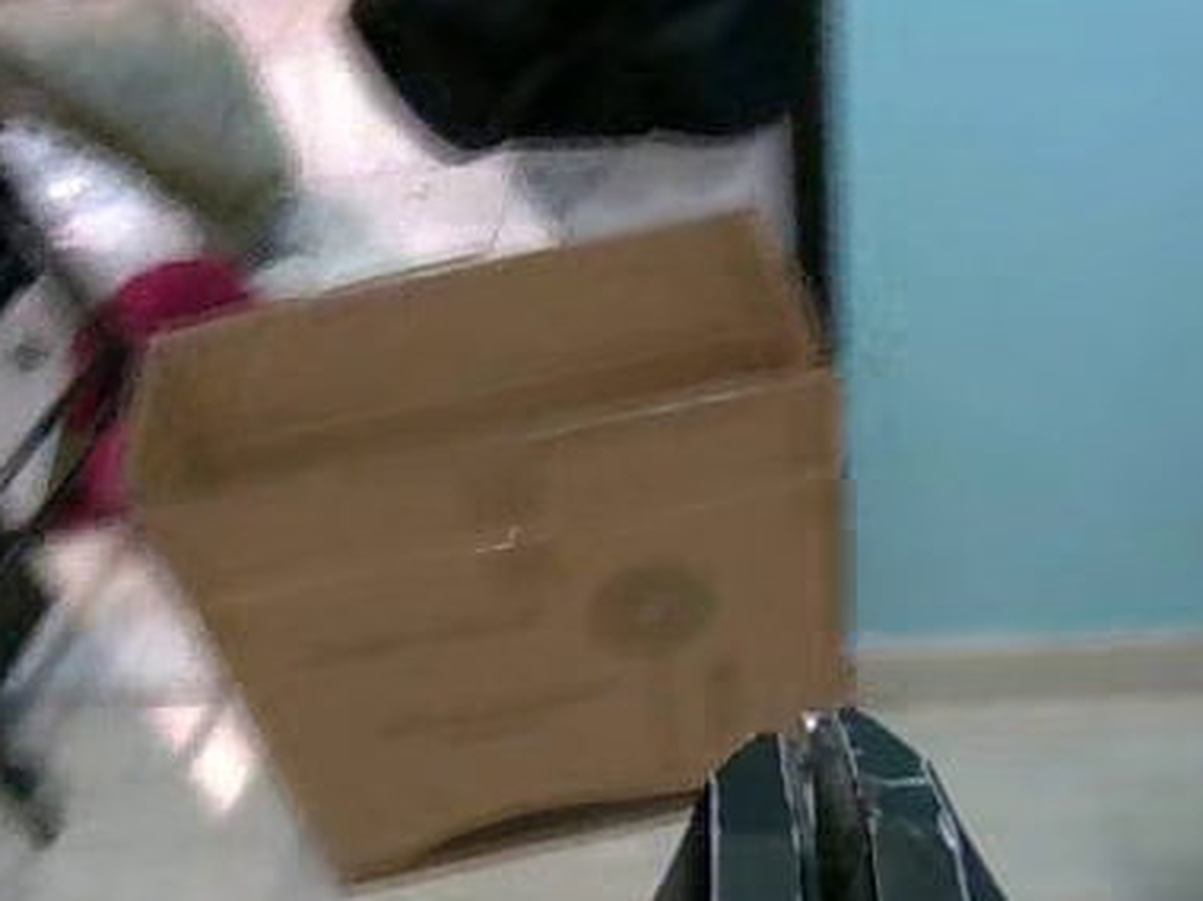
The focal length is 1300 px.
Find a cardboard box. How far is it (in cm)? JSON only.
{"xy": [496, 521], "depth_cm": 78.8}
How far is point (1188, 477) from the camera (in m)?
0.923
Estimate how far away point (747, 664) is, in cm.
91.8
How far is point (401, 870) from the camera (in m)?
1.007
